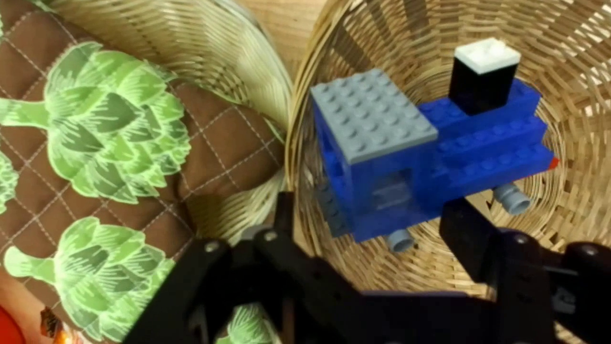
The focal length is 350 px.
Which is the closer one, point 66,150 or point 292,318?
point 292,318

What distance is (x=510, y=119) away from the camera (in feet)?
0.460

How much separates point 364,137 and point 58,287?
194mm

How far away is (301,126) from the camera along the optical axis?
17.1 cm

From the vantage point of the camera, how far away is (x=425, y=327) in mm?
84

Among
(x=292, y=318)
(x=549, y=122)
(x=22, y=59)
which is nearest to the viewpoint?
(x=292, y=318)

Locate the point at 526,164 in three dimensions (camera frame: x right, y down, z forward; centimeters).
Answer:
(8.8, -0.3, 14.0)

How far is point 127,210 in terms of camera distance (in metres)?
0.178

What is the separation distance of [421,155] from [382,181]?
1.7 centimetres

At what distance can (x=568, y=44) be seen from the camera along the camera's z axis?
161mm

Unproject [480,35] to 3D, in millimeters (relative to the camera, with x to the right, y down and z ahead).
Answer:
(88, -69, 177)

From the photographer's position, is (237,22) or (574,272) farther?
(237,22)

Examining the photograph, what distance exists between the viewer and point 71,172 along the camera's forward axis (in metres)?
0.177

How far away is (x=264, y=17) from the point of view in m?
0.207

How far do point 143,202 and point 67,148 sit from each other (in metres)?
0.045

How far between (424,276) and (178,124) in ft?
0.546

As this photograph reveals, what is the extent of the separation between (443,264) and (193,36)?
0.670 ft

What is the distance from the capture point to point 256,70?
20.4 cm

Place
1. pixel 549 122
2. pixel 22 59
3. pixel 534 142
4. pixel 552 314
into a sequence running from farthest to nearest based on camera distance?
pixel 549 122
pixel 22 59
pixel 534 142
pixel 552 314

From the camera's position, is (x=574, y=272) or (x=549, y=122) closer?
(x=574, y=272)

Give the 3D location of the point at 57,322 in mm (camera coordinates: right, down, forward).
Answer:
(-206, 124, 290)

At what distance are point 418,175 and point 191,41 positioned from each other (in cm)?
15.5

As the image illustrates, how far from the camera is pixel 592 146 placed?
184 mm
